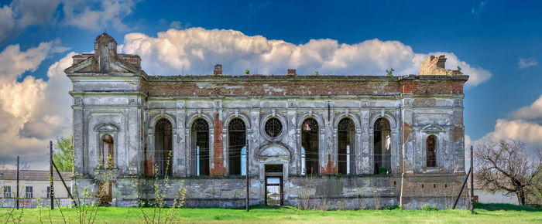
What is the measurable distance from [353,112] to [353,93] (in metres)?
1.08

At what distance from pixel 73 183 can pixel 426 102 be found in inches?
764

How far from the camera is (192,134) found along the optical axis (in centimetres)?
3466

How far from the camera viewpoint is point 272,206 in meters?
31.3

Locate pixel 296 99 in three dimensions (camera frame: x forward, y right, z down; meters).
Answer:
(32.78, 1.43, -0.71)

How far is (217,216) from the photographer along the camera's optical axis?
1019 inches

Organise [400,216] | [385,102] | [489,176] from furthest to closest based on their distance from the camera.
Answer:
[489,176], [385,102], [400,216]

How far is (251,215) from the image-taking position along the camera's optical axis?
2755 centimetres

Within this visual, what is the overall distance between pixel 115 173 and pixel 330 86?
12.5m

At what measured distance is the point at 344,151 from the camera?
39.0 m

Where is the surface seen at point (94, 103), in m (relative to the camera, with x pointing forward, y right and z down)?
(31.27, -9.33, -0.47)

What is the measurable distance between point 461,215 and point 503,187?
38.0 feet

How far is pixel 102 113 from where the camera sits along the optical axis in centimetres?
3131

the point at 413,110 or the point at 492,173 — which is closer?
the point at 413,110

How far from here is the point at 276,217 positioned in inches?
1056

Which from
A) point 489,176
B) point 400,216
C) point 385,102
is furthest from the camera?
point 489,176

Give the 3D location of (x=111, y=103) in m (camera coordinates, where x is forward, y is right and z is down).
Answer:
(31.28, -8.39, -0.43)

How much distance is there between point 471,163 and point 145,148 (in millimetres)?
17325

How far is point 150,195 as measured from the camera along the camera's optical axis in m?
32.1

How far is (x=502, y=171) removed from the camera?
38250 millimetres

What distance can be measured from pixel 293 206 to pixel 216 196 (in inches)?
164

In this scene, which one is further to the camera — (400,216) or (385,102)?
(385,102)

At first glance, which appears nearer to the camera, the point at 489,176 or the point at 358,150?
the point at 358,150
